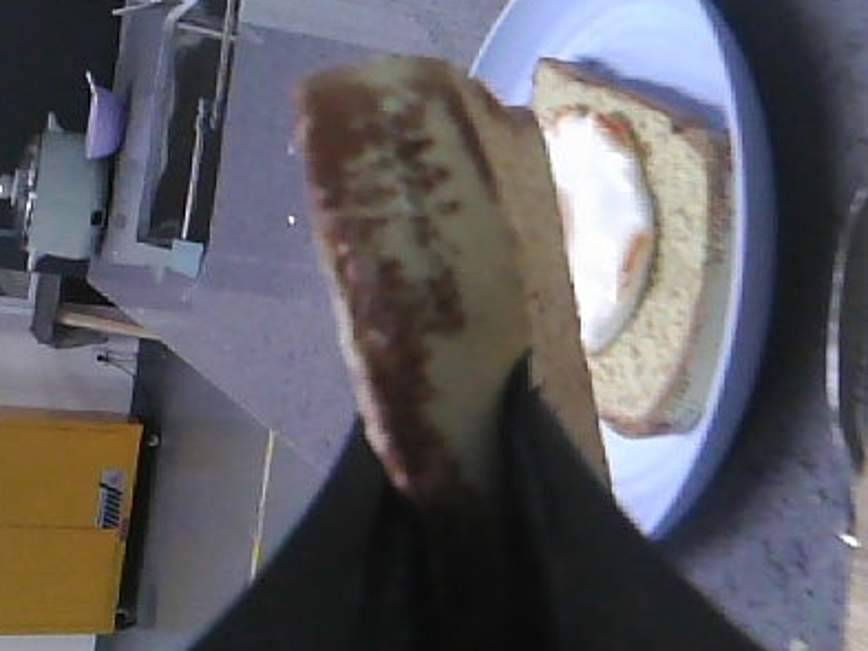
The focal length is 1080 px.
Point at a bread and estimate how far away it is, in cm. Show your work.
Position in the image: (436, 221)
Edges: (406, 57), (486, 491)
Size in the image = √((486 − 406)² + (491 − 57)²) = 441 px
True size ≈ 4.2 cm
Distance from the camera = focal length × true size ÷ size in the image = 1080 × 4.2 ÷ 441 = 10.3 cm
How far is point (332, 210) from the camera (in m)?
0.10
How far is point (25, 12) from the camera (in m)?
2.19
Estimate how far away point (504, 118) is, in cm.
12.8
